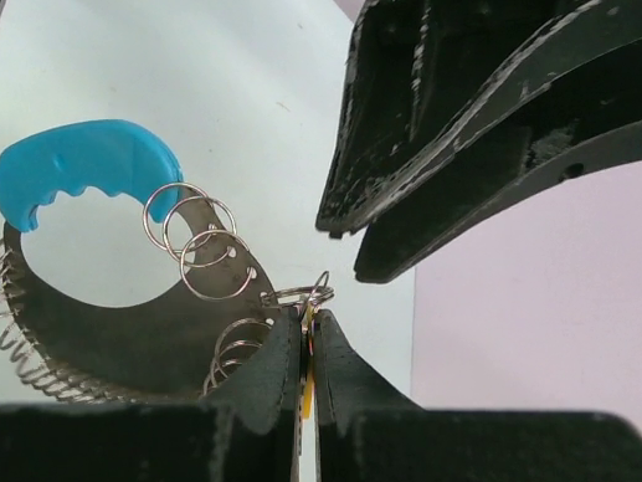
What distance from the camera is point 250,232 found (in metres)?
0.555

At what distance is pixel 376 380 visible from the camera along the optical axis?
0.088 metres

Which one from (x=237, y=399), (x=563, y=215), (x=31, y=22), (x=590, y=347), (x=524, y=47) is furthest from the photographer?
(x=563, y=215)

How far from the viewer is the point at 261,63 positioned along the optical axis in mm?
611

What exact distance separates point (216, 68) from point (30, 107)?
219mm

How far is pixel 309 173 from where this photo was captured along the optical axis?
66.0cm

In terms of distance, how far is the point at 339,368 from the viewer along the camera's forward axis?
3.71 inches

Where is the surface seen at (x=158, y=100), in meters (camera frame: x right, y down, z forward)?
(-0.160, -0.138, 0.479)

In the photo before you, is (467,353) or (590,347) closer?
(590,347)

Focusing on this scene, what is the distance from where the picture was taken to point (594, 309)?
26.93 inches

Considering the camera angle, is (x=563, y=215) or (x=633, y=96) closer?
(x=633, y=96)

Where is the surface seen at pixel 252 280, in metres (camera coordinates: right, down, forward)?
(-0.021, 0.012, 0.150)

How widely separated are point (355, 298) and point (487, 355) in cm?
23.2

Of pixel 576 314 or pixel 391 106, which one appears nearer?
pixel 391 106

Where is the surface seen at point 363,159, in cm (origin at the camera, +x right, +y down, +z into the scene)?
(1.3, -2.4, 14.8)

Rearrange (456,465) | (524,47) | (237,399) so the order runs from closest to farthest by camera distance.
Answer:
(456,465) < (237,399) < (524,47)

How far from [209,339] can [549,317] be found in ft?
2.226

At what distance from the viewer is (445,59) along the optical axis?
146 millimetres

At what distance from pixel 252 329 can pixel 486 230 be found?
0.736 meters

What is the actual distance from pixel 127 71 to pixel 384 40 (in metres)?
0.367

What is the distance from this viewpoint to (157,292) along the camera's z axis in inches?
17.61

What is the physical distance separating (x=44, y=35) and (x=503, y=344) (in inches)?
27.32

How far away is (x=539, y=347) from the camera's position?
708 millimetres
